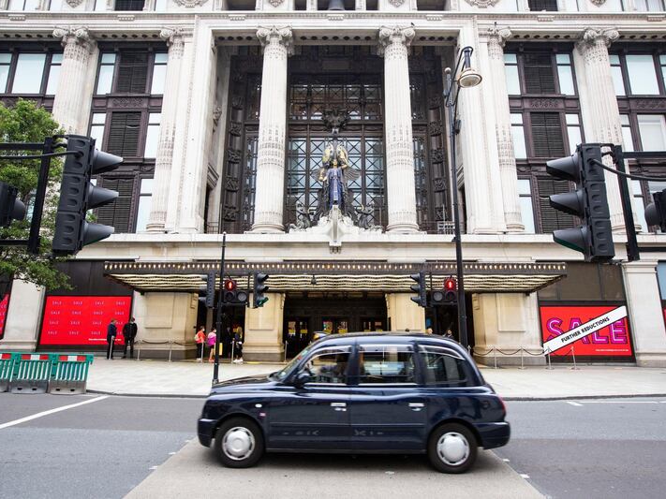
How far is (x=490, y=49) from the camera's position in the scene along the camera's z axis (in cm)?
2593

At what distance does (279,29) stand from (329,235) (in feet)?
47.1

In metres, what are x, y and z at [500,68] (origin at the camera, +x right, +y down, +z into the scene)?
(10.57, -11.39, 25.56)

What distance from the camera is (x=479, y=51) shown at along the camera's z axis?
1016 inches

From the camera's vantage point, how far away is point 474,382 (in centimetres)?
572

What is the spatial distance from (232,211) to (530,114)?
20.7 metres

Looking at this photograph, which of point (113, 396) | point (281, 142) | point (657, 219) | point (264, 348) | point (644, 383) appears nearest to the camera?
point (657, 219)

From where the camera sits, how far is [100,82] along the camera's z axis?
88.3 ft

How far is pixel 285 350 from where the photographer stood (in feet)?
72.8

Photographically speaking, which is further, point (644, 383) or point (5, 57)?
point (5, 57)

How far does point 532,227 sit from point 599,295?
5030mm

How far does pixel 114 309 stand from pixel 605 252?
2343 centimetres

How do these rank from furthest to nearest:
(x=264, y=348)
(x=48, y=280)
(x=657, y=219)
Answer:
(x=264, y=348)
(x=48, y=280)
(x=657, y=219)

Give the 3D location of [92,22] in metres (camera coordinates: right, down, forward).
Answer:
(-15.57, -14.67, 26.52)

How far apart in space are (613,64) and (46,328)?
124 ft

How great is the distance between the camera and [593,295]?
22.1 m

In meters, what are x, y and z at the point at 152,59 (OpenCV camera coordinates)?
(-12.01, -12.64, 27.20)

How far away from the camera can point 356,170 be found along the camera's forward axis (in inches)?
1162

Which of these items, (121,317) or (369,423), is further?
(121,317)

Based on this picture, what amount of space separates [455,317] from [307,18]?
70.2 ft

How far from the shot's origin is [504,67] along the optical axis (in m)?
26.3

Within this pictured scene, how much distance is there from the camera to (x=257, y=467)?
5515 millimetres

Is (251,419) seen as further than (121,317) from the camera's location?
No
